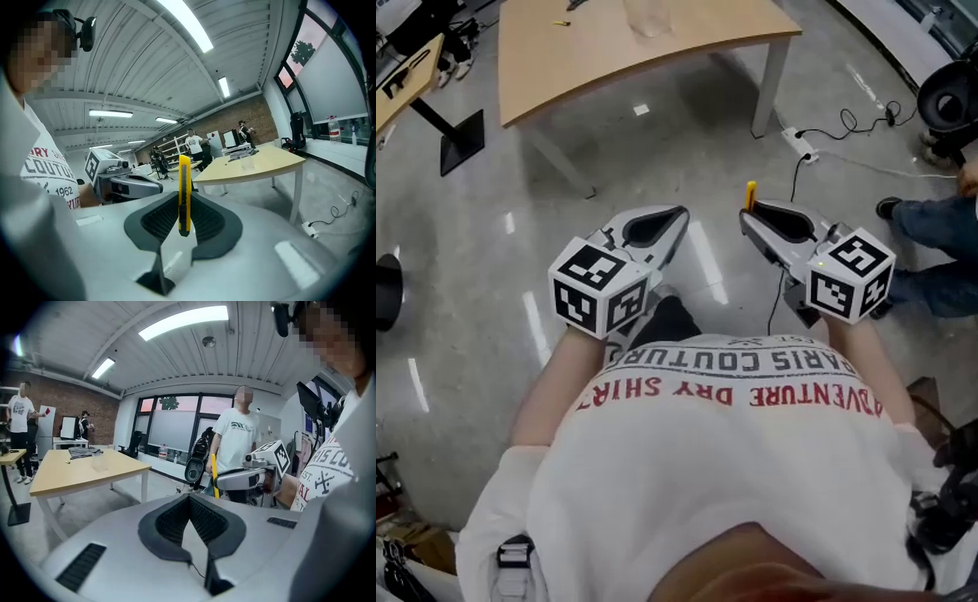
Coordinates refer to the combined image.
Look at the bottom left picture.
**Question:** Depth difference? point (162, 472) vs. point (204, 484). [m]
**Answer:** 0.43m

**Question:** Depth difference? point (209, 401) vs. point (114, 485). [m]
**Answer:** 0.94m

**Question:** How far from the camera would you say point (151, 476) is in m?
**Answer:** 2.37m

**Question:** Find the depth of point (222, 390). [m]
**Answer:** 2.02m

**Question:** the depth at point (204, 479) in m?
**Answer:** 2.23m

